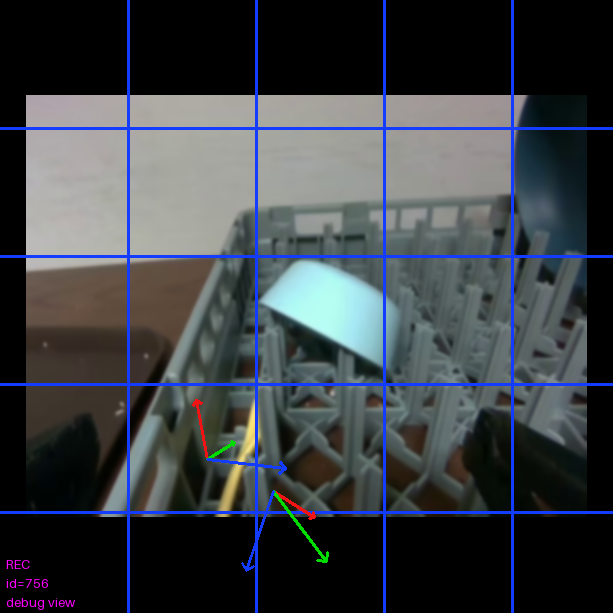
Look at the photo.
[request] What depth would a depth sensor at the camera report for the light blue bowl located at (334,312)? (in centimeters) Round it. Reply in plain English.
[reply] Roughly 26 centimeters.
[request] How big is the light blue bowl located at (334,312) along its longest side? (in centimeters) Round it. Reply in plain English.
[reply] close to 10 centimeters
